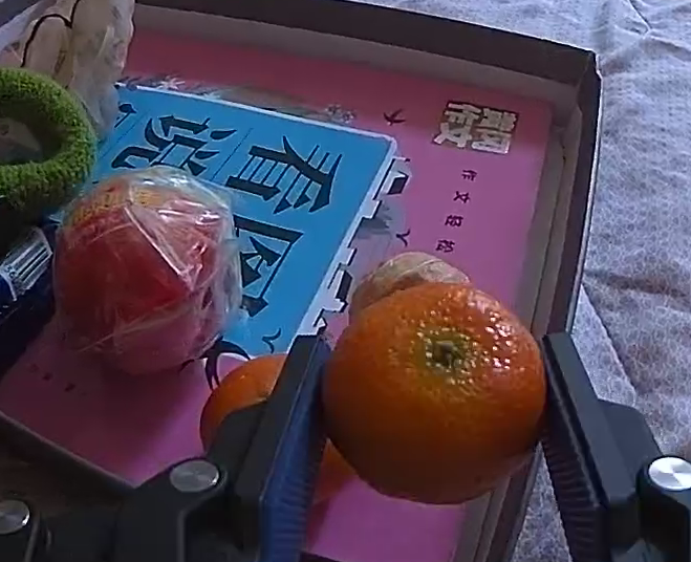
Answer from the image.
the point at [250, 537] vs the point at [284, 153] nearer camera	the point at [250, 537]
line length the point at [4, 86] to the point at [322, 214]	4.6 inches
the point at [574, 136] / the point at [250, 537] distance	8.1 inches
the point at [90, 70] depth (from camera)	8.7 inches
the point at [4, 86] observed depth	7.1 inches
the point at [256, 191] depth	9.1 inches
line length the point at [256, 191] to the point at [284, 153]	0.9 inches
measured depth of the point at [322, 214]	8.8 inches
